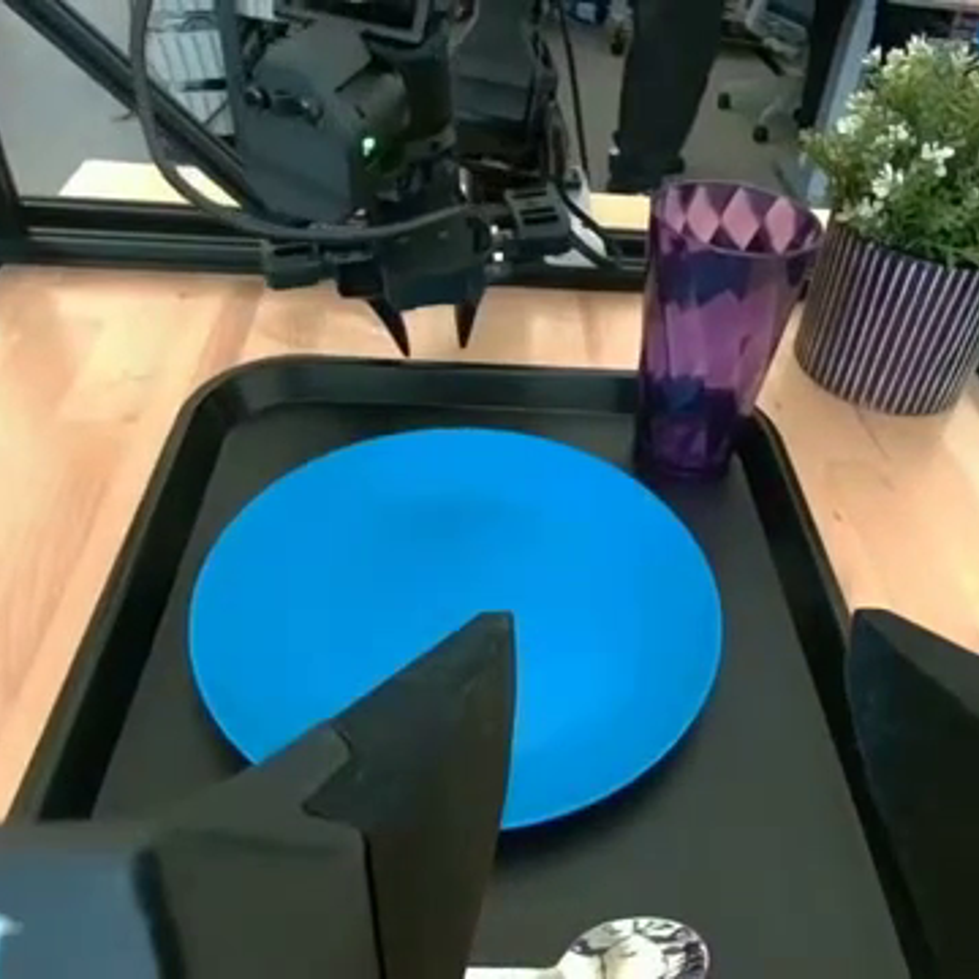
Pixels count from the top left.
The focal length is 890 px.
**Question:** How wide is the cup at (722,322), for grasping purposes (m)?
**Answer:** 0.072 m

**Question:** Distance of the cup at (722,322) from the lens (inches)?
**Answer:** 17.3 in

